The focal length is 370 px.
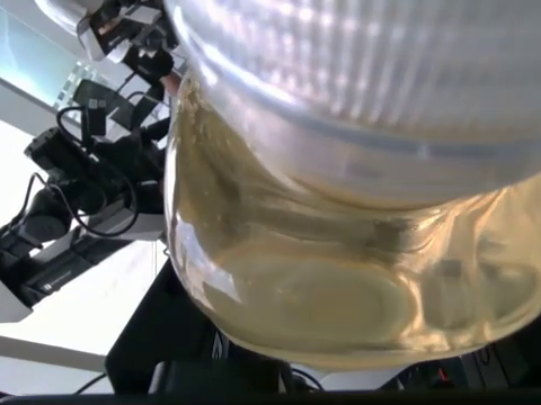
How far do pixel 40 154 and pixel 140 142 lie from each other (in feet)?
0.360

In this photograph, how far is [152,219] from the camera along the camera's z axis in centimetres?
48.4

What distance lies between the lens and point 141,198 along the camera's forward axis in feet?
1.550

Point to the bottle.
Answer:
[378, 259]

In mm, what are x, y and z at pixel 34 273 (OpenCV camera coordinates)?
(-300, 92, 492)

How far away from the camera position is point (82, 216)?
1.556 ft

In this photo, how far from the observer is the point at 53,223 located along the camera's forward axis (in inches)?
18.38

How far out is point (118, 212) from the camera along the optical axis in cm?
47.1

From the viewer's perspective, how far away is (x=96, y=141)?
45.5cm

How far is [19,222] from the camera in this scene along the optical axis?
479 mm

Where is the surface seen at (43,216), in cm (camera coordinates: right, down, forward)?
(-27.0, 1.7, 46.0)

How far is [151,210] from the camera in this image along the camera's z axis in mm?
479
